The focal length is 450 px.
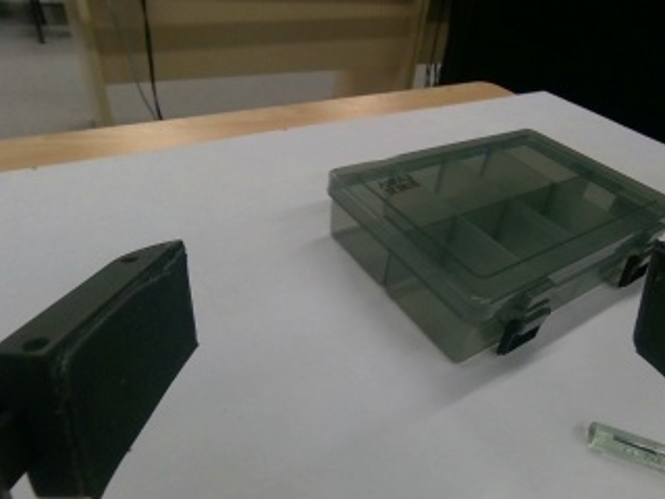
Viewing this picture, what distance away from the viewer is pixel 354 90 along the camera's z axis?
2.099 meters

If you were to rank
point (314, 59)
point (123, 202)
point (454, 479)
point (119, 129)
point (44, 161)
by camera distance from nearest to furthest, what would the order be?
point (454, 479)
point (123, 202)
point (44, 161)
point (119, 129)
point (314, 59)

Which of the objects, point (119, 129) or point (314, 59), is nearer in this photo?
point (119, 129)

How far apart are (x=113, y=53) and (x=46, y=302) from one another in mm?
1372

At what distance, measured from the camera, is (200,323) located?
239 millimetres

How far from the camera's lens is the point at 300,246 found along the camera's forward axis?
0.963 ft

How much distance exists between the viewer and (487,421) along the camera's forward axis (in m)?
0.203

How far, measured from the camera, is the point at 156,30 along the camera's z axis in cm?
137.7

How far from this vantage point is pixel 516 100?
0.560m

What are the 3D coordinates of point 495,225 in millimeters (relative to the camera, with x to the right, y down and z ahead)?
(104, -15, 280)

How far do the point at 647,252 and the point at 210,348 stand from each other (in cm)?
26.5

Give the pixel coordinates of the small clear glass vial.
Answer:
(649, 454)

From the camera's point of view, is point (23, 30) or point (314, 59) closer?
point (314, 59)

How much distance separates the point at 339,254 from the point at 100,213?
0.159 metres

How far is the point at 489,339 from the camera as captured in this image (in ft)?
0.738

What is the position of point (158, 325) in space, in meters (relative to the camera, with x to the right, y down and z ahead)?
(-0.030, 0.013, 0.081)

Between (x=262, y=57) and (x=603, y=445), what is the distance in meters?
1.599

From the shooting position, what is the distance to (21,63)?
7.937 ft
